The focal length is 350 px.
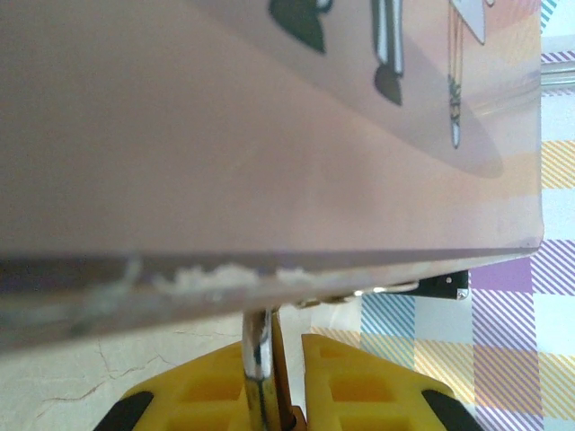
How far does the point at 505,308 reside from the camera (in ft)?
1.831

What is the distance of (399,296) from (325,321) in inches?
5.35

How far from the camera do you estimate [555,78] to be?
2.016 feet

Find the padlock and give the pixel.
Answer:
[258, 360]

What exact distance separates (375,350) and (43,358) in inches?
21.74

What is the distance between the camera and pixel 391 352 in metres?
0.585

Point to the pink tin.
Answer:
(270,135)

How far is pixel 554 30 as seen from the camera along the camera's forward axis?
0.553 metres

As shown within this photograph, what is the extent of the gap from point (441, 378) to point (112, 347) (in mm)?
550

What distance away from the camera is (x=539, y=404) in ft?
1.679

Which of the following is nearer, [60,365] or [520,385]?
[60,365]

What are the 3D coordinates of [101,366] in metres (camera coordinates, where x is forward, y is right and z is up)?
(0.156, -0.081, -0.067)

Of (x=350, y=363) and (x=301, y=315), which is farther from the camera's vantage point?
(x=301, y=315)

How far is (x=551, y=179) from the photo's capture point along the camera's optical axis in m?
0.594

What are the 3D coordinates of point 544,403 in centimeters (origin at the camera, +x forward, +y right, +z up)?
(51.1, 38.2, -27.3)

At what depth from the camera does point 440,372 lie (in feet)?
1.829

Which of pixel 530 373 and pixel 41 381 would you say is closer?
pixel 41 381

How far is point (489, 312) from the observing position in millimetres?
563

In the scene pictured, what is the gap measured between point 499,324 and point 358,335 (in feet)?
0.734
